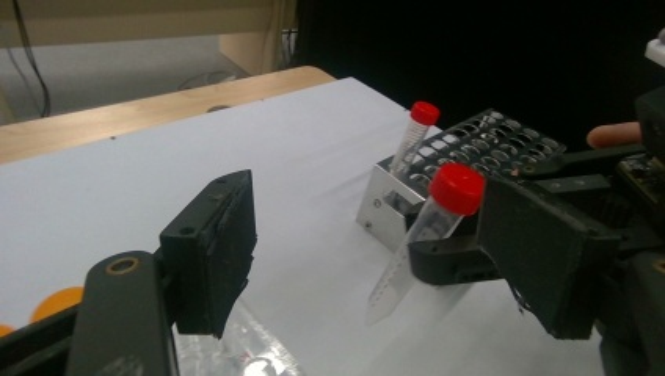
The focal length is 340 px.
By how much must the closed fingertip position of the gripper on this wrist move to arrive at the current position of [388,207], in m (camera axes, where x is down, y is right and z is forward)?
(0.016, 0.041, 0.198)

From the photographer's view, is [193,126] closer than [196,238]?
No

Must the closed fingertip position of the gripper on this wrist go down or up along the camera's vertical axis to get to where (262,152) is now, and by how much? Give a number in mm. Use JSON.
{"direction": "up", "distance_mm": 44}

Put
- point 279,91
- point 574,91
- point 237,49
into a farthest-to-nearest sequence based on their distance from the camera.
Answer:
point 237,49 → point 574,91 → point 279,91

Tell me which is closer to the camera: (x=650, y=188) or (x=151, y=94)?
(x=650, y=188)

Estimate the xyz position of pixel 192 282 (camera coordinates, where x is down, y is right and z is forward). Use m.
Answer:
(0.019, -0.028, 0.068)

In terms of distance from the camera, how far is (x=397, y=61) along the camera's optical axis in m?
1.190

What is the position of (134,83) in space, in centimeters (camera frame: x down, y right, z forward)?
(-55.6, -105.1, 179.6)

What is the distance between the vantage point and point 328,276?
0.958ft

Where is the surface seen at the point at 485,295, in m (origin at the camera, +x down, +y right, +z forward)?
(0.096, 0.138, 0.305)

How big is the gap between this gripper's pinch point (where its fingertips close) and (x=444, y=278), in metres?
0.067

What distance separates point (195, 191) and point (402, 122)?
32.4cm

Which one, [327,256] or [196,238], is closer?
[196,238]

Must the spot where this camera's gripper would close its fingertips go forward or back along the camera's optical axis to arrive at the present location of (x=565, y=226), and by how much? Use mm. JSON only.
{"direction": "back", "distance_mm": 43}

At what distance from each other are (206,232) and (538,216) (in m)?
0.072

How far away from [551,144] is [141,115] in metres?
0.510

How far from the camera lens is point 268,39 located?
1.760 metres

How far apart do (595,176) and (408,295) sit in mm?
175

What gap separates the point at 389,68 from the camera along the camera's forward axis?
1.223 meters

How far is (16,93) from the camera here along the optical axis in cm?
138.1

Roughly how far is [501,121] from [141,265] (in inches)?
17.32

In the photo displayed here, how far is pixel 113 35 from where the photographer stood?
52.13 inches

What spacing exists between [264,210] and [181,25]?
147.4 centimetres

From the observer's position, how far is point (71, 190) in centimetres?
30.8

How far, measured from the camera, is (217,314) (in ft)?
0.240

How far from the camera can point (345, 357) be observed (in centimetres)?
24.3

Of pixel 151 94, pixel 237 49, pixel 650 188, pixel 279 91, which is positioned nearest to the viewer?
pixel 650 188
